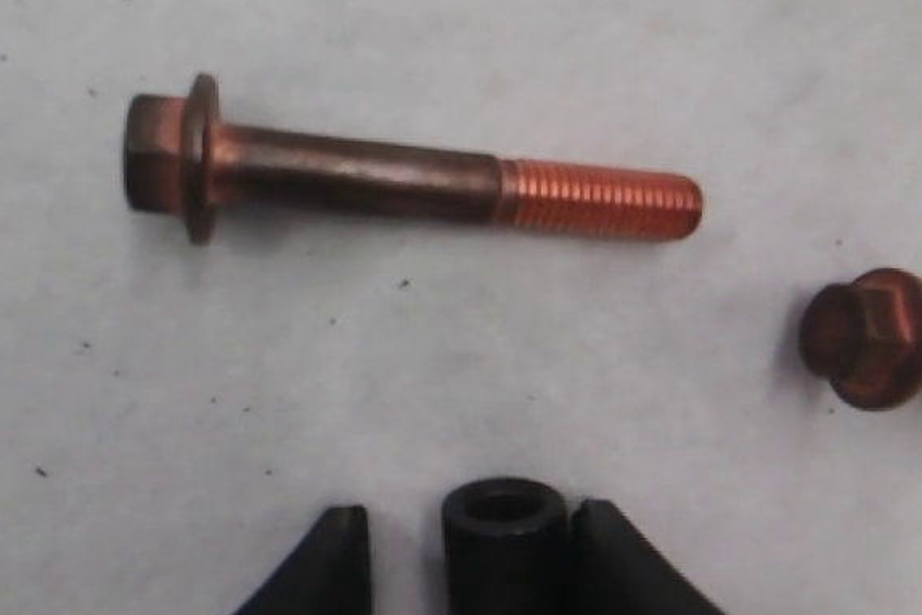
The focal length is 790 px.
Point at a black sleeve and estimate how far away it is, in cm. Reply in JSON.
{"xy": [506, 602], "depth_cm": 11.1}
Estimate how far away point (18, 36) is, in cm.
10.2
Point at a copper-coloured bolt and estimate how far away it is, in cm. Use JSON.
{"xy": [408, 167], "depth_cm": 10.3}
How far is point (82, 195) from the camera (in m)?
0.107
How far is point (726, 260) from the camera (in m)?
0.122
